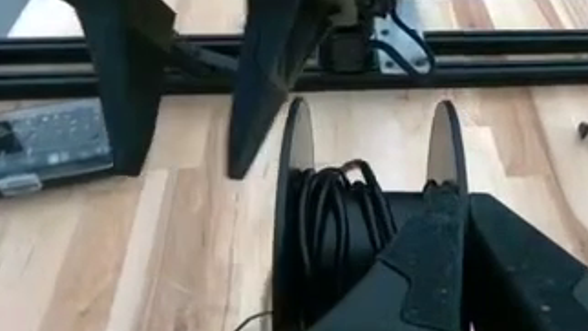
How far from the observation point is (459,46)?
613 millimetres

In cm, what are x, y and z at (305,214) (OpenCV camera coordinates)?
(0.3, 1.0, 12.4)

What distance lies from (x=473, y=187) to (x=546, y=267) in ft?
1.47

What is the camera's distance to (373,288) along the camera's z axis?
6.9cm

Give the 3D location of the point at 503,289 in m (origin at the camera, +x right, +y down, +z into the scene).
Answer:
(0.027, 0.016, 0.074)

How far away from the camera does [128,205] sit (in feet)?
1.69

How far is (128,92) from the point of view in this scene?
0.685ft

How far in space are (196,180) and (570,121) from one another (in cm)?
35.5

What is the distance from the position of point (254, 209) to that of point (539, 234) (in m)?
0.43

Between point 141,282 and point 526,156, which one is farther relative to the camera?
point 526,156

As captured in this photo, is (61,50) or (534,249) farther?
(61,50)

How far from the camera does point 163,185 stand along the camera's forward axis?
1.729 ft

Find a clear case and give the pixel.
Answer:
(8, 145)

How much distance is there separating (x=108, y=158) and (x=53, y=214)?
0.06 metres

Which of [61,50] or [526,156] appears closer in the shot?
[526,156]

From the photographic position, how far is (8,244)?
1.631 ft

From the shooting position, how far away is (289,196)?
0.399ft

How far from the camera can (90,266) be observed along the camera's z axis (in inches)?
18.85

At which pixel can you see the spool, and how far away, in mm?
[291,213], 123 mm
